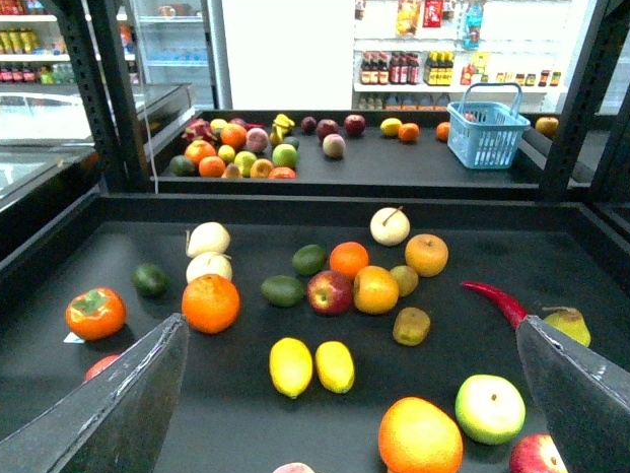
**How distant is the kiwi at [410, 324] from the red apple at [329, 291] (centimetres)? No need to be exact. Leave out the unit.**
15

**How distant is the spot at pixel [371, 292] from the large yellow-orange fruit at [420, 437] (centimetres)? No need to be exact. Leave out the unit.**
29

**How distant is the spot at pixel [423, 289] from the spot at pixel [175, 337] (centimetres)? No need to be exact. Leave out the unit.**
74

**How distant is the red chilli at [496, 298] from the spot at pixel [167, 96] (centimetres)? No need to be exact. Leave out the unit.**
138

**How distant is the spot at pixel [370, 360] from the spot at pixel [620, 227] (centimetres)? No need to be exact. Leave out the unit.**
66

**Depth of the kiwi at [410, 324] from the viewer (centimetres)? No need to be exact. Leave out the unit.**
65

